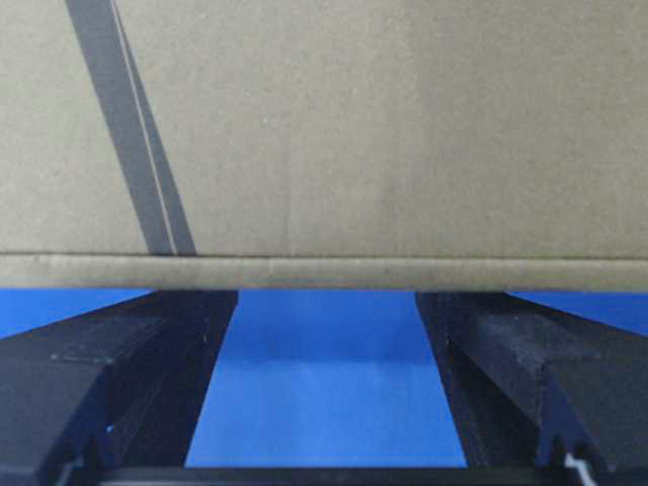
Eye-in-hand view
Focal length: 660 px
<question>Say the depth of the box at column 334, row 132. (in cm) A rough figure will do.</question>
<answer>Roughly 9cm</answer>
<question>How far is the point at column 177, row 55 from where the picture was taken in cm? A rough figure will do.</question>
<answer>Roughly 9cm</answer>
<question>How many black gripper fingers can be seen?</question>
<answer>Two</answer>
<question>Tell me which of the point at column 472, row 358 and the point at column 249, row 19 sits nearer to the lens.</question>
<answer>The point at column 249, row 19</answer>
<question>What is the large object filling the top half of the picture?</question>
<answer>Brown cardboard, likely a box</answer>
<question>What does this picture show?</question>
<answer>A close-up of brown cardboard with a dark stripe, above a blue surface, with two black gripper fingers in the lower corners.</answer>
